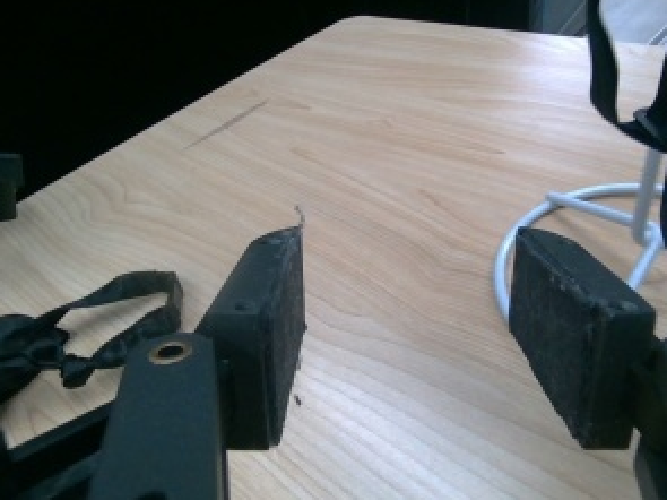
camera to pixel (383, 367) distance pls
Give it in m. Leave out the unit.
0.214
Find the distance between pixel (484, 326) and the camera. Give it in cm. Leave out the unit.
21.6
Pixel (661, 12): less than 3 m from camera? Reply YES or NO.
YES
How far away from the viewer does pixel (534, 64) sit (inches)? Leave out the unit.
15.1
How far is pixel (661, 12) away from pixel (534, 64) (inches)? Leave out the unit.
77.9
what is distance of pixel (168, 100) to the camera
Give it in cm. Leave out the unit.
109.1
